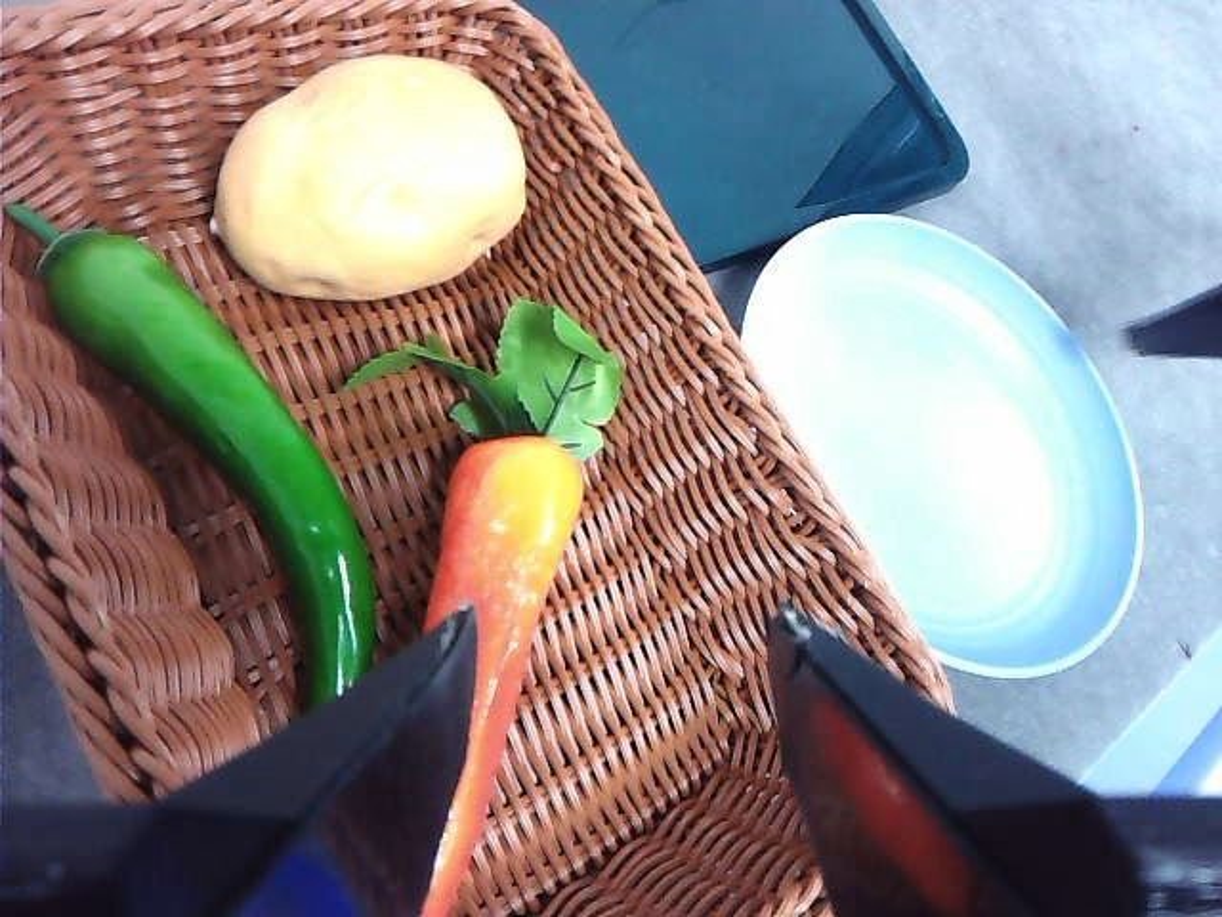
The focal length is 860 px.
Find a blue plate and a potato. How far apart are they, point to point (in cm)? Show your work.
Blue plate: pixel (948, 405), depth ≈ 38.6 cm
Potato: pixel (375, 180), depth ≈ 23.3 cm
Gap in the image plane ≈ 21.6 cm
Depth gap = 38.6 - 23.3 = 15.3 cm
Total distance = √(gap in the image plane² + depth gap²) = √(21.6² + 15.3²) = 26.5 cm
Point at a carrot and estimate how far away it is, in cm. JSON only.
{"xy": [516, 486], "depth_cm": 23.5}
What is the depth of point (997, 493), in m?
0.377
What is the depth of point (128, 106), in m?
0.244
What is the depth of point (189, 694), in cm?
18.9
